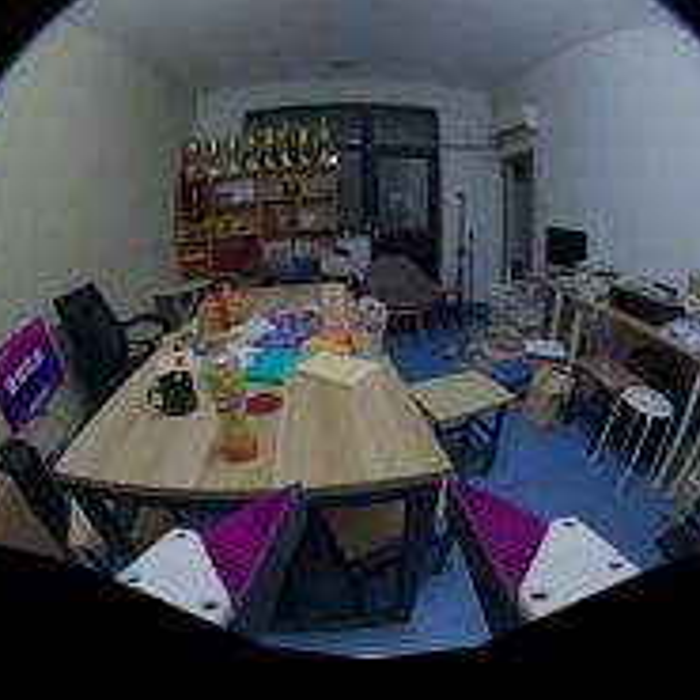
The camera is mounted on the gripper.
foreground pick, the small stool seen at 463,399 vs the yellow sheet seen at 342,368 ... The yellow sheet.
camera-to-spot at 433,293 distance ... 3.13 m.
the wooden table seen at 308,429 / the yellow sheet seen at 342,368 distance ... 0.26 m.
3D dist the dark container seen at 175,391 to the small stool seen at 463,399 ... 1.12 m.
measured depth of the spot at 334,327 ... 1.21 m.
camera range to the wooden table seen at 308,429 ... 0.64 m.
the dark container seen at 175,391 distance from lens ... 0.66 m.
